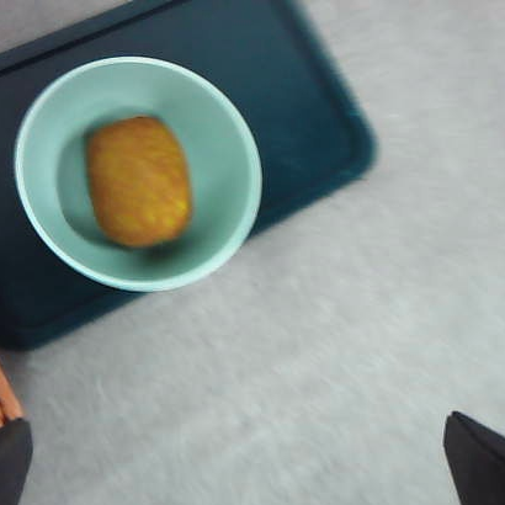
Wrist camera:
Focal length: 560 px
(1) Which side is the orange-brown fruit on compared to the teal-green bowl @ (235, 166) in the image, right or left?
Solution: Left
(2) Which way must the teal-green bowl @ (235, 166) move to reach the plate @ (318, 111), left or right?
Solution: Right
